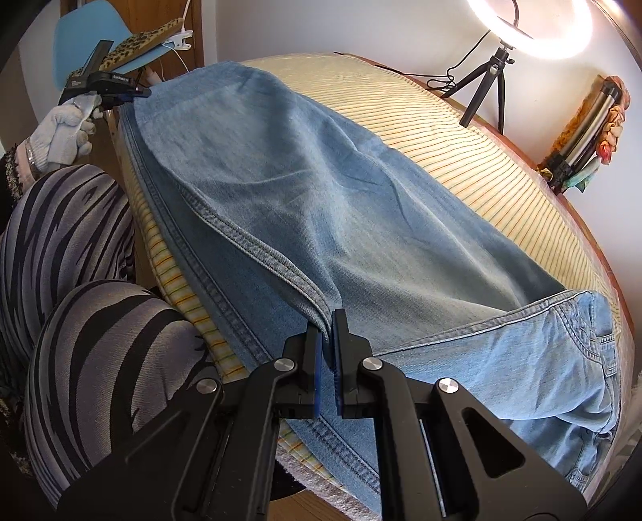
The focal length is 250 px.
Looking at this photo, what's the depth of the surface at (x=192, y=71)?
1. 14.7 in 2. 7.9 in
1.
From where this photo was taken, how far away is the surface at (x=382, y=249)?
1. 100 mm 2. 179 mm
2.
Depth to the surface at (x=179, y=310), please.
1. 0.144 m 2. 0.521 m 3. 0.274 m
1.
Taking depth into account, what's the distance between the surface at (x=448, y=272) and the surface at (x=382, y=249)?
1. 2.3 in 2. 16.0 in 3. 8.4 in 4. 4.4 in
1.
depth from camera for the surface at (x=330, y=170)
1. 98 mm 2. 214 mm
2.
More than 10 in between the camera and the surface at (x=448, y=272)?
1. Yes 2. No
2.
